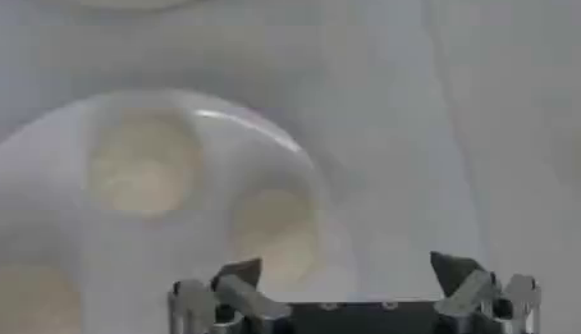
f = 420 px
<question>how far is point (179, 262) from the baozi at (277, 232) in real life</question>
<answer>about 85 mm</answer>
<question>what is distance of point (76, 310) to the camera</question>
<answer>about 318 mm</answer>
<question>Determine whether point (460, 108) or the baozi at (277, 232) is closer to the camera.</question>
<answer>the baozi at (277, 232)</answer>
<question>How far into the scene is point (353, 23), counting from the camera?</question>
<answer>about 453 mm</answer>
<question>Which is the more faraway one, point (470, 23) or point (177, 264)?</question>
<answer>point (470, 23)</answer>
<question>Depth reading at point (179, 262)?</question>
<answer>about 348 mm</answer>
<question>How far is point (470, 23) away from point (177, 264)?</question>
<answer>about 394 mm</answer>
<question>the camera and point (275, 37) more than 200 mm apart?</question>
<answer>yes</answer>
